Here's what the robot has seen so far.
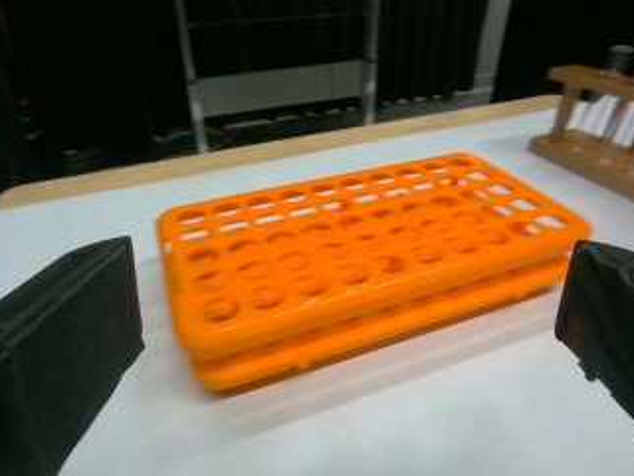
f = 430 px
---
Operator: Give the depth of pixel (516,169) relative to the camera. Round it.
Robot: Around 43 cm.
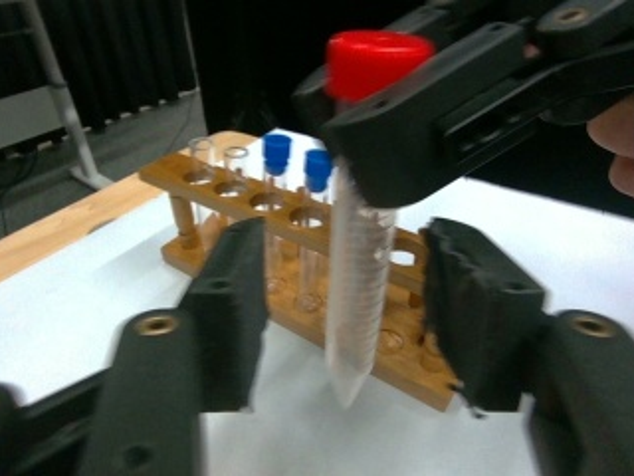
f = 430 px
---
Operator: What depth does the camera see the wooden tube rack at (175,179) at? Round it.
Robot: That's 29 cm.
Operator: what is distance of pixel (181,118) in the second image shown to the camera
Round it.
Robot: It's about 226 cm away.
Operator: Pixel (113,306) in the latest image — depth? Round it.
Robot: 31 cm or so.
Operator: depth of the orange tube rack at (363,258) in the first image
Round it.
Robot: 23 cm from the camera.
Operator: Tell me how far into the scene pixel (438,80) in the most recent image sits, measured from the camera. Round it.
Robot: That's 8 cm.
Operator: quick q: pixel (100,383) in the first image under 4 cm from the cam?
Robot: No
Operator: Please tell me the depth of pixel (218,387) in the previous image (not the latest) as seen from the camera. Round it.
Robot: Looks like 21 cm.
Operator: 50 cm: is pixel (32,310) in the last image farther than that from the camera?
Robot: No
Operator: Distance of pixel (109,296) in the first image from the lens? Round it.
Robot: Maybe 8 cm.
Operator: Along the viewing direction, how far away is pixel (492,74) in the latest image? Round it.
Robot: Looks like 8 cm.
